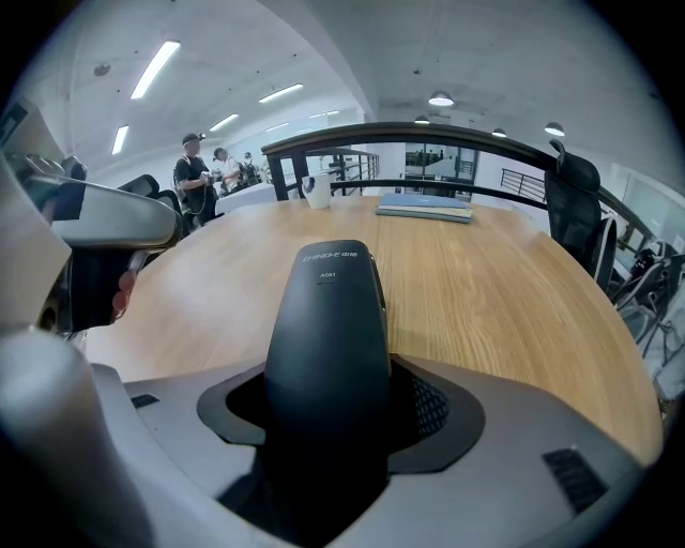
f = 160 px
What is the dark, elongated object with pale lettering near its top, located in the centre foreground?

It appears to be a black telephone handset.

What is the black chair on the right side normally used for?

Sitting on

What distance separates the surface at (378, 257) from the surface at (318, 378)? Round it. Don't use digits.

Seven inches

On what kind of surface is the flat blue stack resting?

It is resting on a light brown tabletop with a wood-grain finish.

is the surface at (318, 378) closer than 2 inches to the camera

No

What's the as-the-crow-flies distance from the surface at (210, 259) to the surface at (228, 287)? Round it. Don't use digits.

Six inches

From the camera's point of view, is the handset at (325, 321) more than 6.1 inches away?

No

